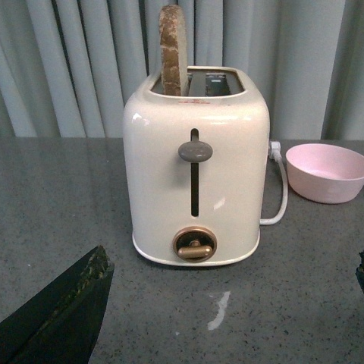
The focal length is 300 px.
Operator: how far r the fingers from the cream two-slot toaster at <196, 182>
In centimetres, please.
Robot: 14.2 centimetres
